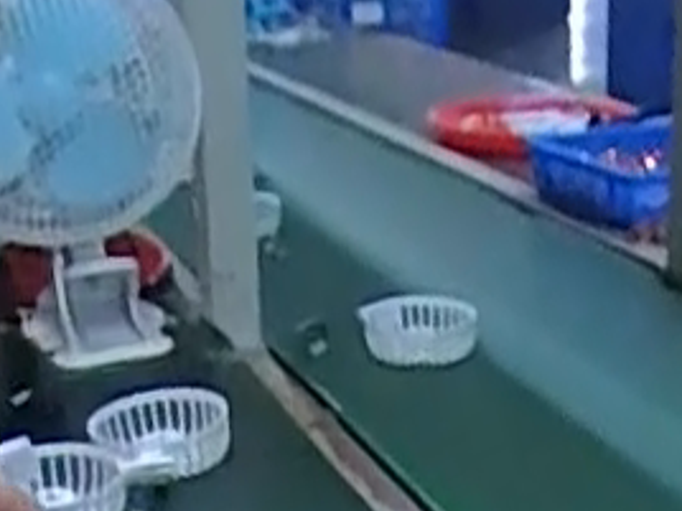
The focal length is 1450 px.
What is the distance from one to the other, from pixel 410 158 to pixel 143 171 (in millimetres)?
681

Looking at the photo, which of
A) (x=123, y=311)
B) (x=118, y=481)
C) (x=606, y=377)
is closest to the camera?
(x=118, y=481)

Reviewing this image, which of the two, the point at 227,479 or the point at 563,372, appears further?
the point at 563,372

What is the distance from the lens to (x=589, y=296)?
133.1 cm

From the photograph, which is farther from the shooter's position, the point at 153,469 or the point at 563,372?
the point at 563,372

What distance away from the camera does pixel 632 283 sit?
1319mm

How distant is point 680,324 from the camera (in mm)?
1286

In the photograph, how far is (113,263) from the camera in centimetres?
110.1

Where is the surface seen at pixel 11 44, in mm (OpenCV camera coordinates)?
(-214, -137, 970)

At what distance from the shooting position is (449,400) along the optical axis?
116.4cm

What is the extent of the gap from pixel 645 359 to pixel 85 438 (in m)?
0.57

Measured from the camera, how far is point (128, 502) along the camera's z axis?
0.87 metres

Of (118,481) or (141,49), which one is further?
(141,49)

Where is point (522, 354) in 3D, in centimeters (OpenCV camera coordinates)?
(16.9, 9.2, 134.3)

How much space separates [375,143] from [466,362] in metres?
0.68

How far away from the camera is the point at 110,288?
1.12 m

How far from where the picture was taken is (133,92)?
3.435 ft

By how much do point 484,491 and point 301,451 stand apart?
16.23 inches

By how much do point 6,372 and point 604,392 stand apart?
1.840 ft

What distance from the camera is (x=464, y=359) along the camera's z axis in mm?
1123

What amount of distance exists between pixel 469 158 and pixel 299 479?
95.4 centimetres

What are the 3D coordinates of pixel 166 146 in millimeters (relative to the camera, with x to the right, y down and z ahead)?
(-127, -79, 1073)

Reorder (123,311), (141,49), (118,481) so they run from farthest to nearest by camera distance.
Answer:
(123,311) → (141,49) → (118,481)
